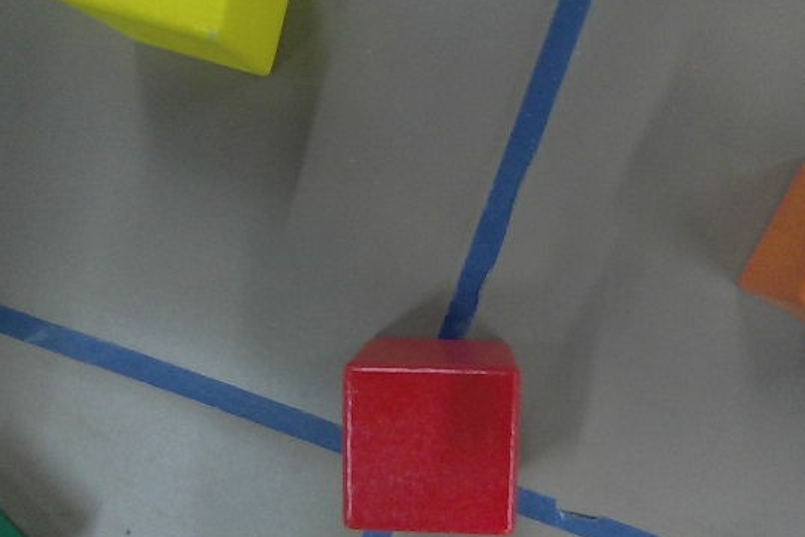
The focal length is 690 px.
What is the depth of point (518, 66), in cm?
22.4
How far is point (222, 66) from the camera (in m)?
0.228
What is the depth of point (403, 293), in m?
0.236
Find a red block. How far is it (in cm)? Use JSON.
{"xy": [431, 406], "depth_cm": 19.1}
